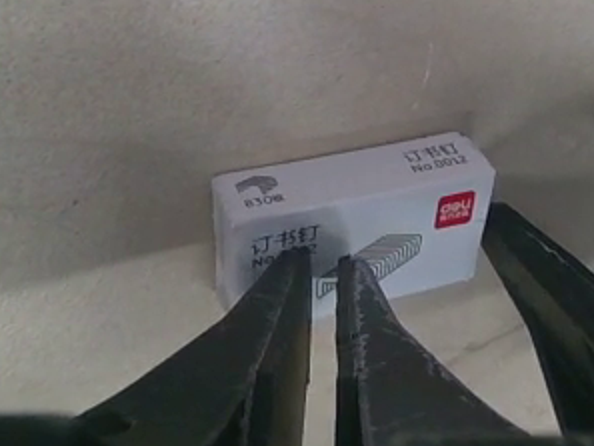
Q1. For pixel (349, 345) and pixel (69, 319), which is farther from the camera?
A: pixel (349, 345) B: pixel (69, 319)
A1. B

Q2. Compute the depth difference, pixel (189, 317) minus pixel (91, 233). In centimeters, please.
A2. 2 cm

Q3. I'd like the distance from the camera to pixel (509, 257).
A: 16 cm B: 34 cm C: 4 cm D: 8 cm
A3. A

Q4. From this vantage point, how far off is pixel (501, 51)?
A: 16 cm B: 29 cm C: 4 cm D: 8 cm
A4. A

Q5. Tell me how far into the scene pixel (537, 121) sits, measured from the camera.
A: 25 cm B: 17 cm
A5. B

